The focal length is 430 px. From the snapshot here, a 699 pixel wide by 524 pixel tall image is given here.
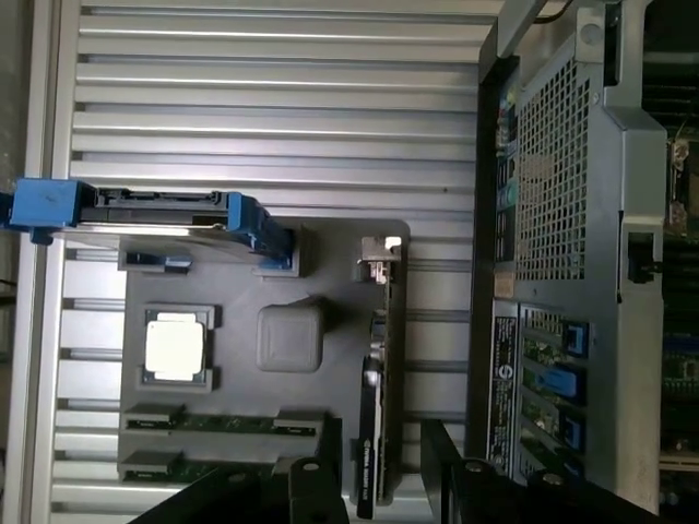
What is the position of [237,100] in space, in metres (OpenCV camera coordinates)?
(-0.088, -0.133, 0.341)

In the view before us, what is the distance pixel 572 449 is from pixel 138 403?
292 millimetres

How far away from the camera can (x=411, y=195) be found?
13.20 inches

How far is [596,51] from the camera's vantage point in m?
0.178

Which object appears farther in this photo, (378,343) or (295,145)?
(295,145)

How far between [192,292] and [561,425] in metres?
0.259

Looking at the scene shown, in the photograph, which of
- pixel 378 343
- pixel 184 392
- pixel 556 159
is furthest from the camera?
pixel 184 392

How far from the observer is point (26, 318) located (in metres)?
0.332

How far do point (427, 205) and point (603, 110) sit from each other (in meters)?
0.164

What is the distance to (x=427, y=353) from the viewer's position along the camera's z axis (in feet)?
1.084

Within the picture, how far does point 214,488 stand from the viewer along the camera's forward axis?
0.091m

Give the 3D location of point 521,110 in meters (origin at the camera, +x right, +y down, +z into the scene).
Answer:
(0.111, -0.100, 0.273)

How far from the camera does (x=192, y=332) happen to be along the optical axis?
0.312 metres

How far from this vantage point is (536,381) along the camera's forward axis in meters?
0.290

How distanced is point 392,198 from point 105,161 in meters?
0.231

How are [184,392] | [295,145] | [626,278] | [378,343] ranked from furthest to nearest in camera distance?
[295,145] → [184,392] → [378,343] → [626,278]

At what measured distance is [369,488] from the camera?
256mm

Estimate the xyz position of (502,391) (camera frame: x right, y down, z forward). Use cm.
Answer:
(11.1, 8.9, 30.7)

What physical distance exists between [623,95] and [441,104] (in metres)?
0.173

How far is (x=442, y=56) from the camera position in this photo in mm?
337

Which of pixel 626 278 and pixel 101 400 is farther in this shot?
pixel 101 400

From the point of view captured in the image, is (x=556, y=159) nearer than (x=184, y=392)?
Yes

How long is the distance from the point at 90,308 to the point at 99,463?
0.397ft
